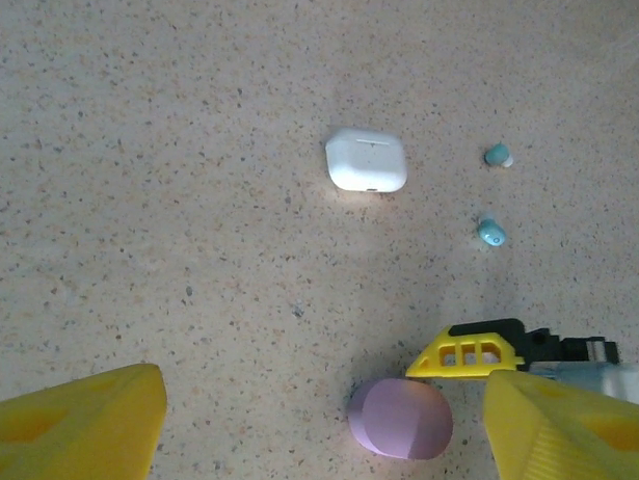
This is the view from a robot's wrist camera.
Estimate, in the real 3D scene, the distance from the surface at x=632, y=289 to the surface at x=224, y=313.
About 372 mm.
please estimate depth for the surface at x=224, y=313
The depth is 226 mm.
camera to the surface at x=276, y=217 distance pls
About 257 mm from the camera.
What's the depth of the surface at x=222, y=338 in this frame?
It's roughly 221 mm from the lens.
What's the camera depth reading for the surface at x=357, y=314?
Around 257 mm.
